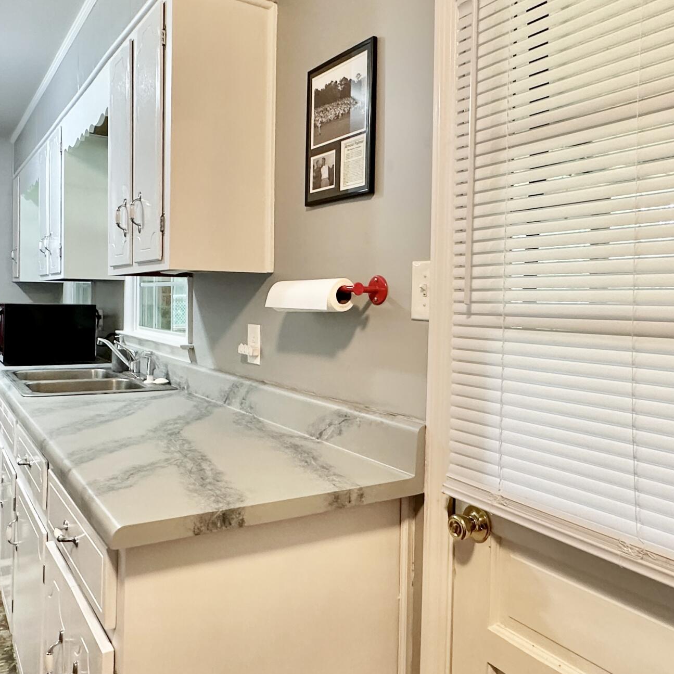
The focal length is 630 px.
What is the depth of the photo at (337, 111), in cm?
153.9
